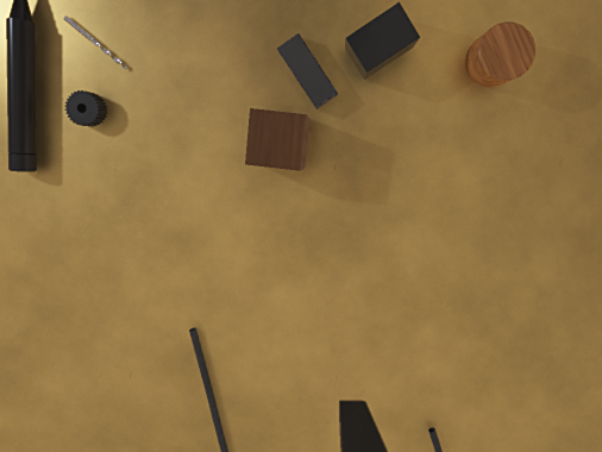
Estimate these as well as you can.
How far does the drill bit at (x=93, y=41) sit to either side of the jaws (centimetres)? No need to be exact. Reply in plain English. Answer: The horizontal offset in the image from the tool tip to the drill bit at (x=93, y=41) is 14 centimetres left.
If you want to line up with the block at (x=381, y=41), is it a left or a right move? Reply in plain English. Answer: With respect to the fingers, the block at (x=381, y=41) is located on the right.
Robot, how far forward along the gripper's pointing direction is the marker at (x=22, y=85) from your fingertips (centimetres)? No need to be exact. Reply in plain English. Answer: Ignoring sideways offset, the marker at (x=22, y=85) is ahead of the fingertips along the gripper's axis by 24 centimetres.
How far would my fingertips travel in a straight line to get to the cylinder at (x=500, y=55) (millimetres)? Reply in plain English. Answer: The gap from the gripper tips to the cylinder at (x=500, y=55) is around 287 millimetres.
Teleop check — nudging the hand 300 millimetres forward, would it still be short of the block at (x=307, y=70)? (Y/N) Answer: N
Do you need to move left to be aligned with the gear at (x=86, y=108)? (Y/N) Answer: Y
